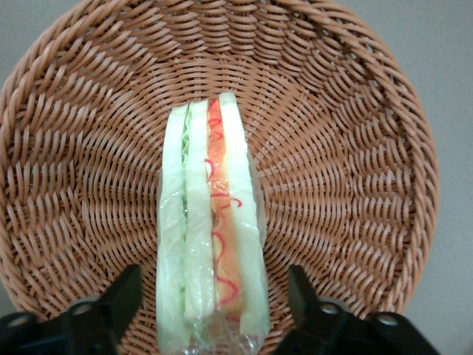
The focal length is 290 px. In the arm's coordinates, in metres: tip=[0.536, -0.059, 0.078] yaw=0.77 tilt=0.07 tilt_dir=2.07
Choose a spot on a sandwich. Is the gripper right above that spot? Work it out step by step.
Sandwich: at (211, 230)
Spot straight below the gripper: (217, 273)
Error right in the image ≈ -0.001 m
Error up in the image ≈ 0.034 m
Image right, in the arm's axes = (cos(yaw), sin(yaw)) = (cos(0.77), sin(0.77)) = (0.718, 0.696)
Image up, in the arm's axes = (-sin(yaw), cos(yaw)) = (-0.696, 0.718)
Move = error right × image right + error up × image up = -0.001 × (0.718, 0.696) + 0.034 × (-0.696, 0.718) = (-0.024, 0.024) m
Target = tip + move = (0.536, -0.059) + (-0.024, 0.024) = (0.512, -0.035) m
Distance to move = √((-0.024)² + 0.024²) = 0.034 m
Lined up (within 0.02 m)? 0.034 ≥ 0.02, so no
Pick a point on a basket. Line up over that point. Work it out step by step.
Basket: at (355, 170)
Spot straight below the gripper: (217, 273)
Error right in the image ≈ 0.104 m
Error up in the image ≈ 0.054 m
Image right, in the arm's axes = (cos(yaw), sin(yaw)) = (cos(0.77), sin(0.77)) = (0.718, 0.696)
Image up, in the arm's axes = (-sin(yaw), cos(yaw)) = (-0.696, 0.718)
Move = error right × image right + error up × image up = 0.104 × (0.718, 0.696) + 0.054 × (-0.696, 0.718) = (0.037, 0.111) m
Target = tip + move = (0.536, -0.059) + (0.037, 0.111) = (0.573, 0.052) m
Distance to move = √(0.037² + 0.111²) = 0.117 m
Lined up before the move (within 0.02 m)? 0.117 ≥ 0.02, so no
